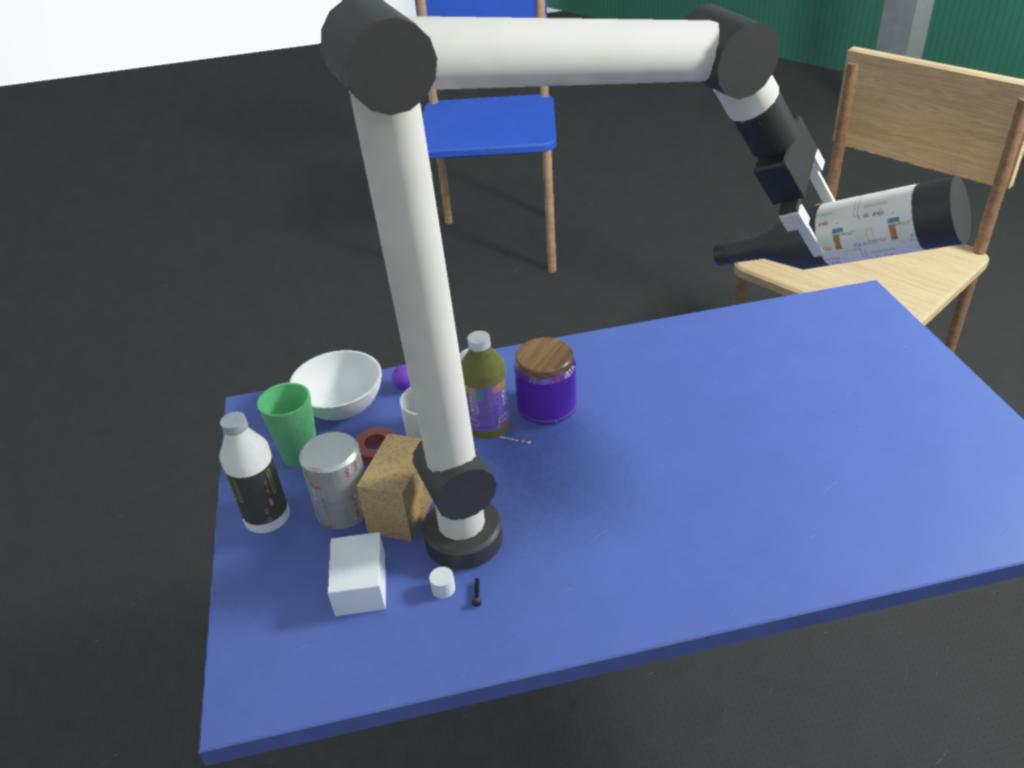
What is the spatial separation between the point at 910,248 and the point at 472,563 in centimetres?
62.7

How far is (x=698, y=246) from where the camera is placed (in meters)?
2.99

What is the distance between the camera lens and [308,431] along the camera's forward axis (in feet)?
3.90

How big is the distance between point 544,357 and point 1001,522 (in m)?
0.61

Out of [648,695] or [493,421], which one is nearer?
[493,421]

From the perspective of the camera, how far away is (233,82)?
4653 millimetres

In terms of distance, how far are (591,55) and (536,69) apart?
5.8 cm

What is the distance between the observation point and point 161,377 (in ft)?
8.55

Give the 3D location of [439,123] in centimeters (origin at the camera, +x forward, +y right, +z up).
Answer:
(281.5, -23.6, 84.8)

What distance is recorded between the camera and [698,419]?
4.068ft

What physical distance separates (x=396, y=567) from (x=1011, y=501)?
0.77 meters

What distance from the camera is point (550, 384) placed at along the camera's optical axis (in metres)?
1.20

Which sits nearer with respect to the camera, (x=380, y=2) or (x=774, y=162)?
(x=380, y=2)

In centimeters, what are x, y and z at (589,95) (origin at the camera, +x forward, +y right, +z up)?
(415.8, 37.3, 138.8)

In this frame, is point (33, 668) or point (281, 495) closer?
point (281, 495)

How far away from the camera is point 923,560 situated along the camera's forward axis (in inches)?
40.17

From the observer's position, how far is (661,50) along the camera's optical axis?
2.692 ft
